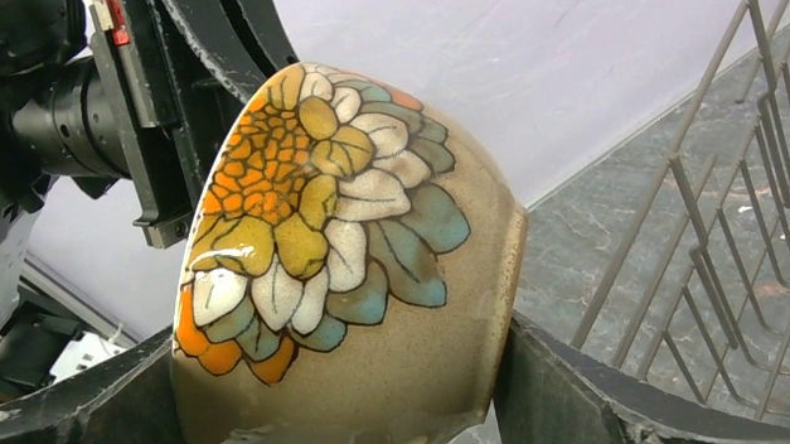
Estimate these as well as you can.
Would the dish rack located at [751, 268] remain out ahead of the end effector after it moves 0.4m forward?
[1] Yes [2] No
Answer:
[2]
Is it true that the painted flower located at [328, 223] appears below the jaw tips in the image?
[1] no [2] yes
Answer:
[1]
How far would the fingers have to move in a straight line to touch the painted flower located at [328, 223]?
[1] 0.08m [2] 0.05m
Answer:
[2]
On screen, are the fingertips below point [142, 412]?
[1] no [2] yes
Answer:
[1]
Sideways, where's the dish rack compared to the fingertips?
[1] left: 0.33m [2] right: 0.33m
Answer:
[2]
